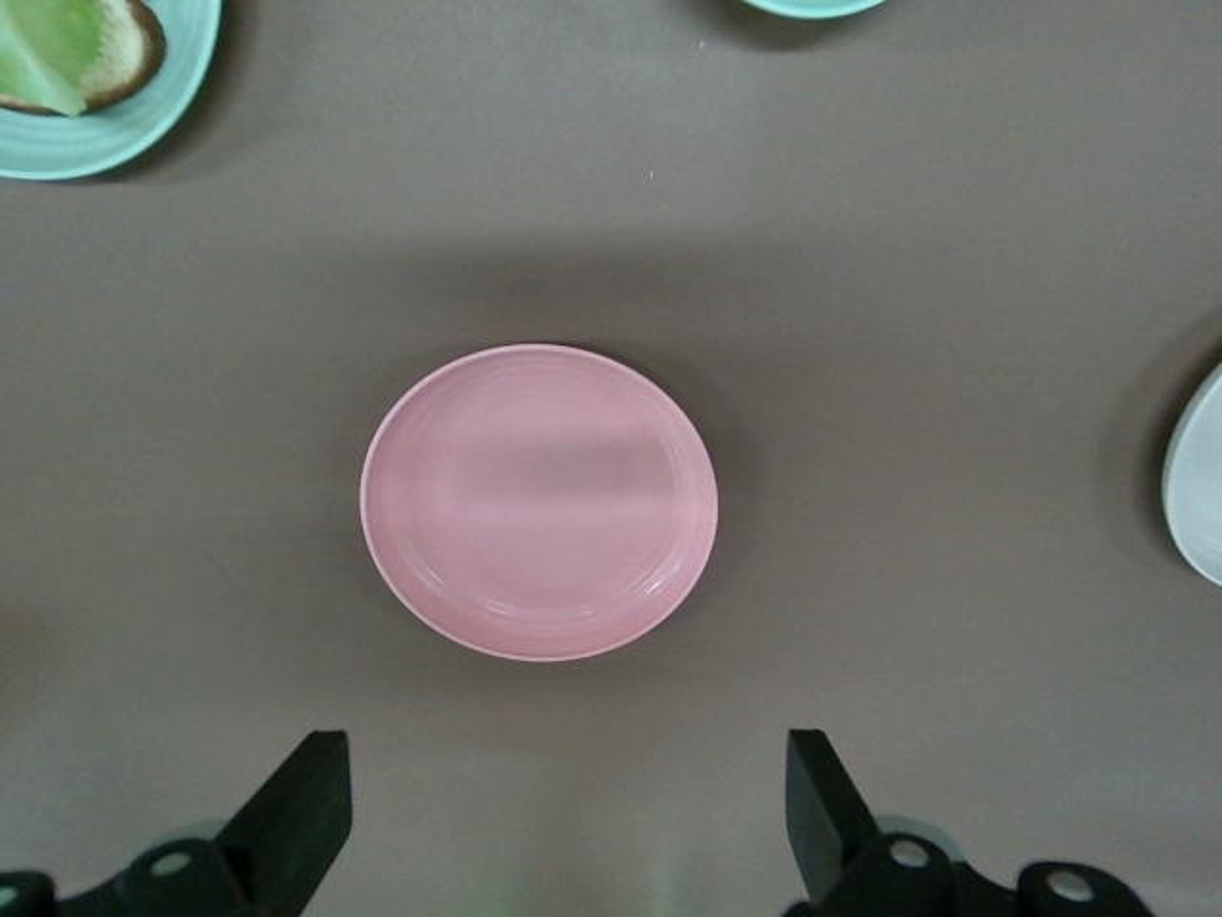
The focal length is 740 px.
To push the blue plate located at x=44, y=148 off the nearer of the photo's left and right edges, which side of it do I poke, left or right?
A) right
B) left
A)
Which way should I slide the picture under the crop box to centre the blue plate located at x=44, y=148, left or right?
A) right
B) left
A)
